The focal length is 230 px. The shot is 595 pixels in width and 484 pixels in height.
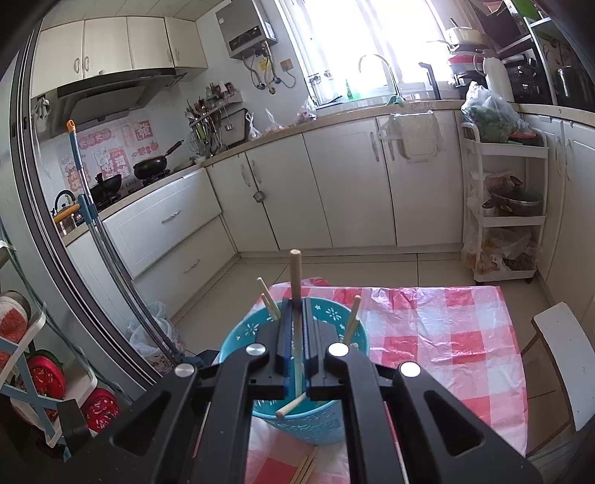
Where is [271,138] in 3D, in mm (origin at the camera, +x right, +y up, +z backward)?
(-136, 580, -1096)

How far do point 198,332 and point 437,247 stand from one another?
1353 mm

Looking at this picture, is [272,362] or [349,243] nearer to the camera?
[272,362]

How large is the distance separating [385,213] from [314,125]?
54.8cm

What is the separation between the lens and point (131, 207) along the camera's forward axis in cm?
90.8

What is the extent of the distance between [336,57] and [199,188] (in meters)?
1.310

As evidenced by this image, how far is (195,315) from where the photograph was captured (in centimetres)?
124.2

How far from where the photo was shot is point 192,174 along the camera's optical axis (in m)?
1.253

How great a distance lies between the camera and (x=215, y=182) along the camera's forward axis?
138.8cm

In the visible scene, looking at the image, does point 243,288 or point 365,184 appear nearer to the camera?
point 365,184

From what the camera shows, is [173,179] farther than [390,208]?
Yes

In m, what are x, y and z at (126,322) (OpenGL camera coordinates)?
(-0.863, -0.369, -0.876)

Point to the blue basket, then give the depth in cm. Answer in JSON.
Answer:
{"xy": [238, 339], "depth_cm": 20.9}

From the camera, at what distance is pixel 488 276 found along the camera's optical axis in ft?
2.356

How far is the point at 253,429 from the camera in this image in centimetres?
24.0

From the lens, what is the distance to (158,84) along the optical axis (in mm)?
1100

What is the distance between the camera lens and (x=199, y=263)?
1362 millimetres

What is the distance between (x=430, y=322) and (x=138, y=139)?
2082mm
